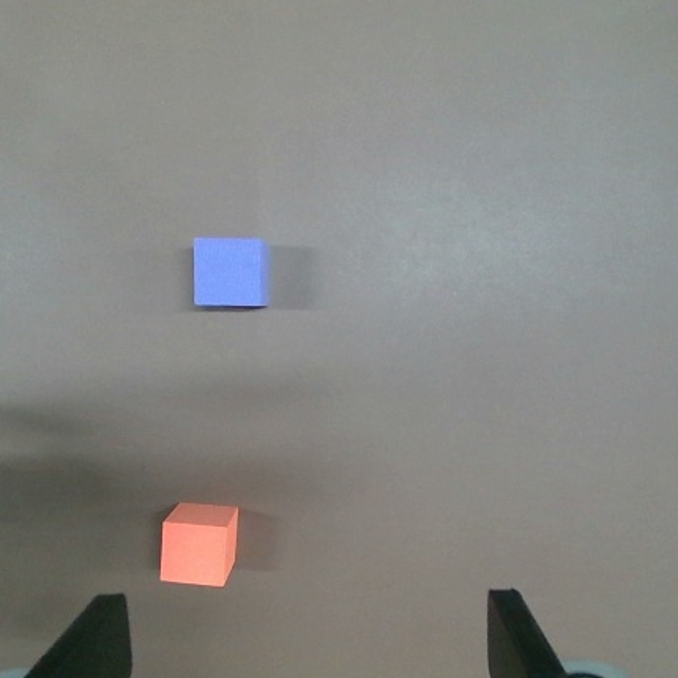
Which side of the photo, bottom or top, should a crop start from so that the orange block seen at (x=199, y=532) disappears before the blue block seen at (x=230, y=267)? bottom
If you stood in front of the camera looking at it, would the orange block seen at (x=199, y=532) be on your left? no
